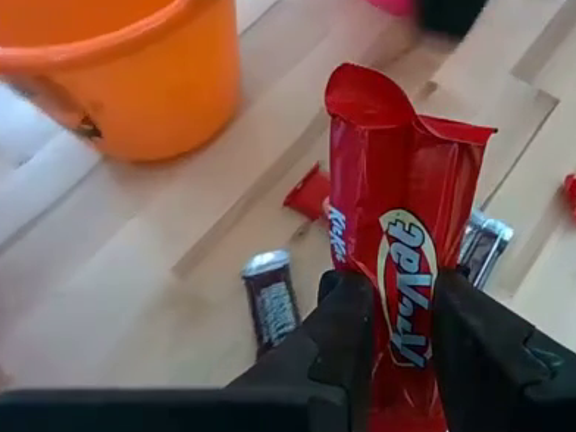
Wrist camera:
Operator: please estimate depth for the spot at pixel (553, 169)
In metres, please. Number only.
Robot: 0.301
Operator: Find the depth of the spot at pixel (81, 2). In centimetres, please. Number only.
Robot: 32.7
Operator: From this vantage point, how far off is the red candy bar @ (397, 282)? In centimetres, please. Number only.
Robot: 9.8
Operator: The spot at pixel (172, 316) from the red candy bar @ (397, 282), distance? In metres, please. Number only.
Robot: 0.216
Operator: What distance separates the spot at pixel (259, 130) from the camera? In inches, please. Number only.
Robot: 13.4
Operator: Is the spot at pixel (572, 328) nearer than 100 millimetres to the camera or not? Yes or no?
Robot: no
